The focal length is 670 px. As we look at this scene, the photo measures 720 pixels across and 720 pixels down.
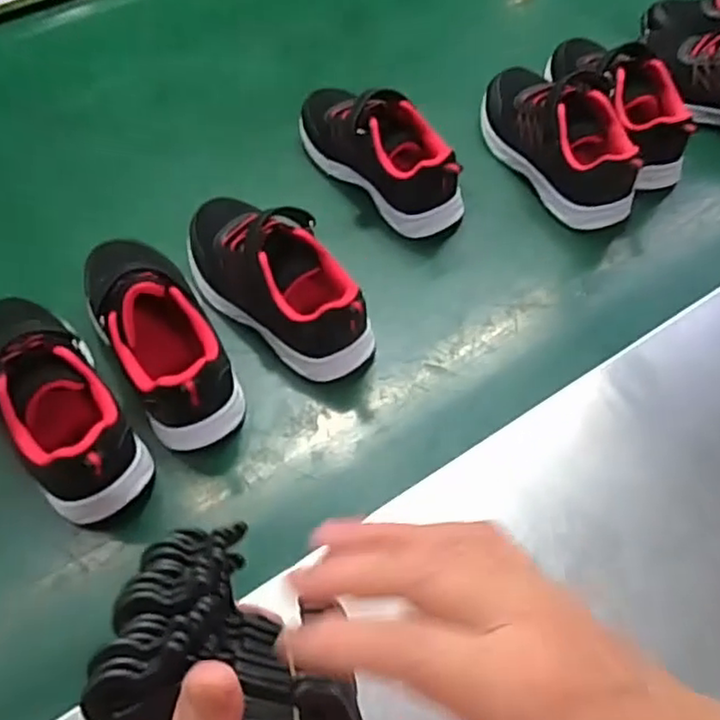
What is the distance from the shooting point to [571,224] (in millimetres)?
577

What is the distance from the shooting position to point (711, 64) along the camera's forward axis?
634 millimetres

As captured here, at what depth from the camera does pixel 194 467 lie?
1.566 feet

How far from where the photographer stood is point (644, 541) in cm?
40.1

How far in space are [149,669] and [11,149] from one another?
25.89 inches

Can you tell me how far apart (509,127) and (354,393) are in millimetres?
306

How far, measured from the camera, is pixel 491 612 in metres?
0.203

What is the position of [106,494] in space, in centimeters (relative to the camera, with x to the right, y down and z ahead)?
(-16.6, 8.8, 43.5)

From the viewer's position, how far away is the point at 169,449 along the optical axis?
0.479 m

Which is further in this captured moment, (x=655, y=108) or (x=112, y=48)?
(x=112, y=48)

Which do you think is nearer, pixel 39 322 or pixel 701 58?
pixel 39 322

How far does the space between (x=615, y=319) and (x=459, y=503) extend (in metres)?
0.200

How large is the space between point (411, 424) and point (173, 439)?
172 mm

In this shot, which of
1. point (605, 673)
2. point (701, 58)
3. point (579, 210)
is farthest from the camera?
point (701, 58)

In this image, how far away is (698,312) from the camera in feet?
1.610

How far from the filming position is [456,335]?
0.526 m

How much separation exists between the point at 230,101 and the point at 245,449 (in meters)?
0.408

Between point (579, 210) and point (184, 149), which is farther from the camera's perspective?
point (184, 149)

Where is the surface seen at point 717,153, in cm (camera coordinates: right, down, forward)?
(34.8, -20.1, 64.8)

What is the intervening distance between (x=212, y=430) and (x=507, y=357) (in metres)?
0.225

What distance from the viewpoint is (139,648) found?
223 millimetres

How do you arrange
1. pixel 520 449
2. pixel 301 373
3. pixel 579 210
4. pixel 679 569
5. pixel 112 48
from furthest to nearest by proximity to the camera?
1. pixel 112 48
2. pixel 579 210
3. pixel 301 373
4. pixel 520 449
5. pixel 679 569

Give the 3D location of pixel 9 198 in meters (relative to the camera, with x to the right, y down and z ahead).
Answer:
(-0.351, -0.162, 0.668)
